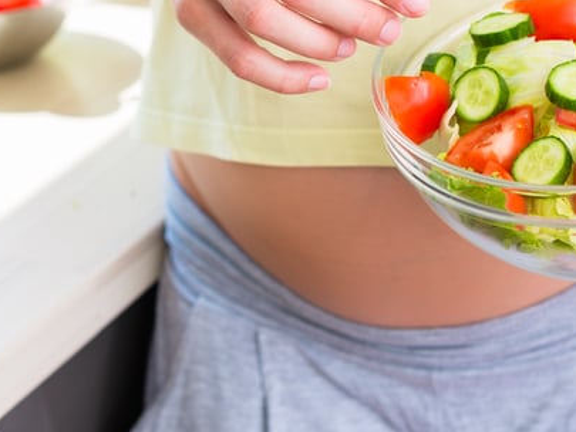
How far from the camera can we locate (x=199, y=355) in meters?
1.19

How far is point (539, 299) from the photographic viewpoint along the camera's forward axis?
1.13 m

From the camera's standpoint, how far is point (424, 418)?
115cm

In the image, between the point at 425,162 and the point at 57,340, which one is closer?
the point at 425,162

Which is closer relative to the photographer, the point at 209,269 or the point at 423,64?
the point at 423,64

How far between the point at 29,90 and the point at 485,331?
0.51 m

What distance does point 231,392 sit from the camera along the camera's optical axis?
3.88 feet

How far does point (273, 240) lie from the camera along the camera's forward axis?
112cm

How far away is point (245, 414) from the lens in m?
1.18

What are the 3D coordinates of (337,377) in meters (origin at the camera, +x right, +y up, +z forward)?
(0.04, -0.12, 1.15)

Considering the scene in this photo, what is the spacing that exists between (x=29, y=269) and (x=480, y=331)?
0.33 metres

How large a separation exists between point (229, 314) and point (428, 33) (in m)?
0.27

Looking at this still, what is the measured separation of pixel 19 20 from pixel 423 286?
0.49m

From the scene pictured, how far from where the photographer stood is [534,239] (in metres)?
0.87

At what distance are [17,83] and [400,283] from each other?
0.49 m

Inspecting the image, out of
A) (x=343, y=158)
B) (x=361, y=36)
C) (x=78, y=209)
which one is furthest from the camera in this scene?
(x=78, y=209)

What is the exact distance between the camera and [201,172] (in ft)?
3.76

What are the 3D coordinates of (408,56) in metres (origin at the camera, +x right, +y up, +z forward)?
(0.08, 0.11, 1.04)

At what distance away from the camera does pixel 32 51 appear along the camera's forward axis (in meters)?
1.44

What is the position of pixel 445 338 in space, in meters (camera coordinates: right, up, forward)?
(0.11, -0.09, 1.12)

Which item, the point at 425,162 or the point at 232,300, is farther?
the point at 232,300

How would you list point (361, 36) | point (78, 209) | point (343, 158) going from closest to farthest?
point (361, 36) → point (343, 158) → point (78, 209)

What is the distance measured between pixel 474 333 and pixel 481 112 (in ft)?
0.83
